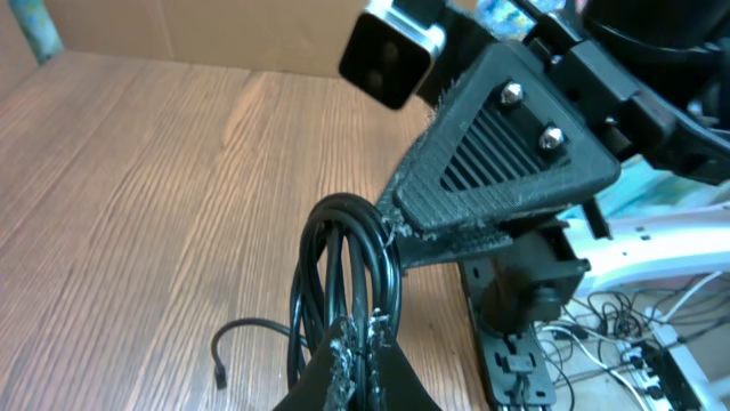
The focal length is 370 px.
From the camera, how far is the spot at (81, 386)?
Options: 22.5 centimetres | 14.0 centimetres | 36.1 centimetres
36.1 centimetres
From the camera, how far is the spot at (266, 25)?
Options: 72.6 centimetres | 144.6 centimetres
72.6 centimetres
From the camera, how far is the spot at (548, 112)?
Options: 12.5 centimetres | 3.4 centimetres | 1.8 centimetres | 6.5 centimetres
12.5 centimetres
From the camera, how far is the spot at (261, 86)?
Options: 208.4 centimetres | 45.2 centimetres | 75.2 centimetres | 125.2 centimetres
75.2 centimetres
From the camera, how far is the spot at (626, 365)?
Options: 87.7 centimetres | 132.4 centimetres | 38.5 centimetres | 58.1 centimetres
132.4 centimetres
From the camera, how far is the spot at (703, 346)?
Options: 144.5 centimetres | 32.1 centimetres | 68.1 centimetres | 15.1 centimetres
144.5 centimetres
